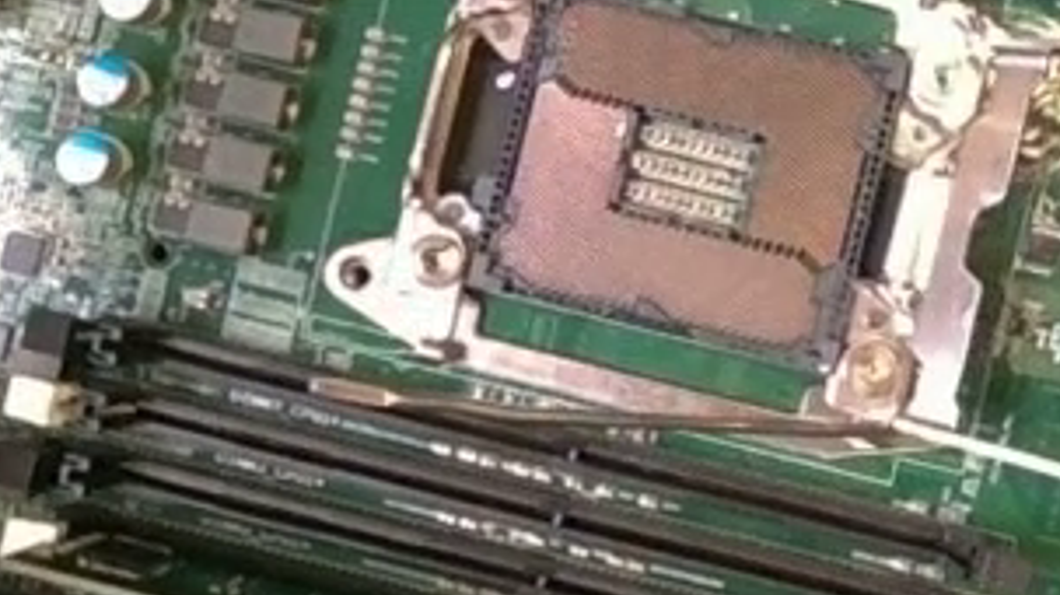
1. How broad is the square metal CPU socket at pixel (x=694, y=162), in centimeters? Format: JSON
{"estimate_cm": 5.8}
